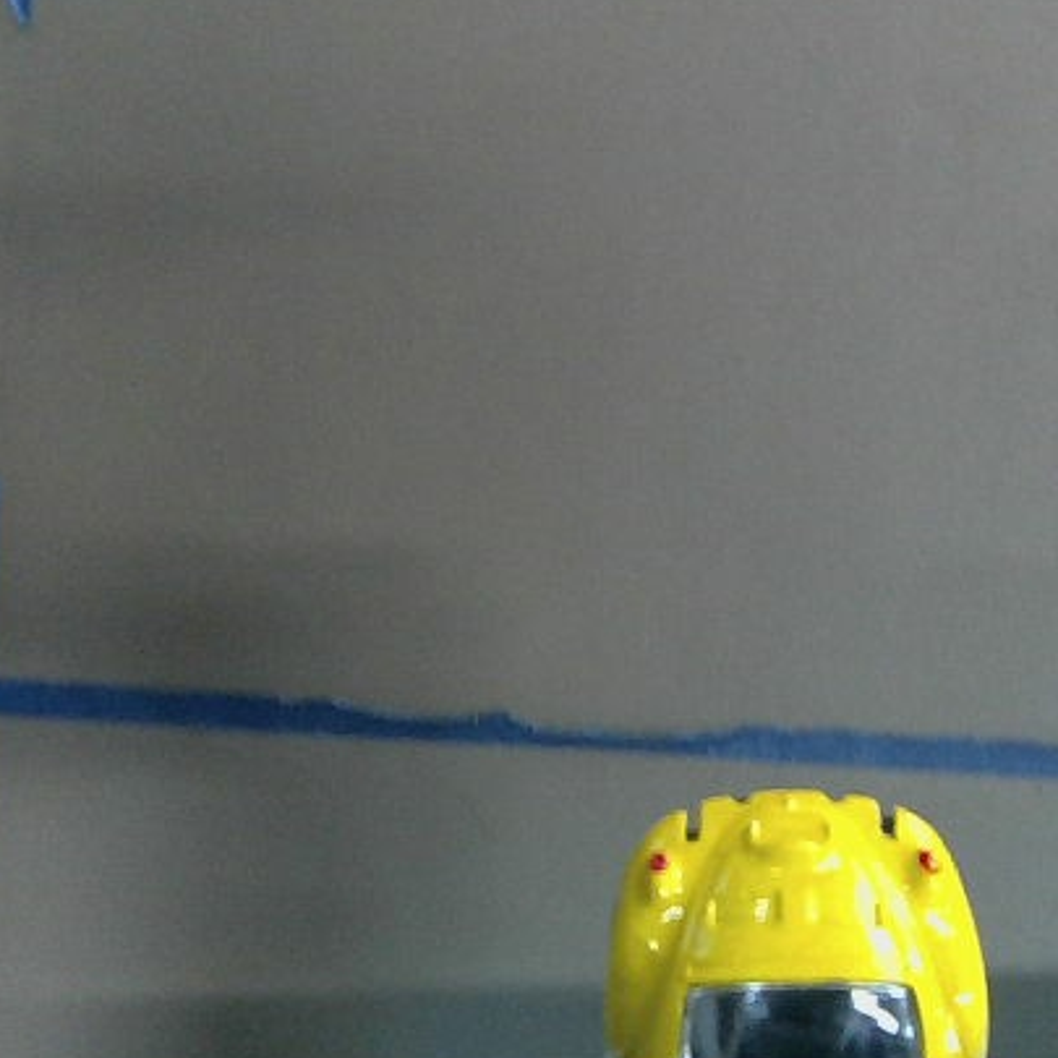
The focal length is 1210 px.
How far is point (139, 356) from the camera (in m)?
0.32
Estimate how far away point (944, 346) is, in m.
0.32
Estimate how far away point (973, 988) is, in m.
0.15
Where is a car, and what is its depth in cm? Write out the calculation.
Location: (795, 991)
Edge pixels: (609, 982), (986, 982)
Apparent size = 986 - 609 = 377 px
Physical size ~ 4.6 cm
Depth = focal length * physical size / apparent size = 1210 * 4.6 / 377 = 14.8 cm
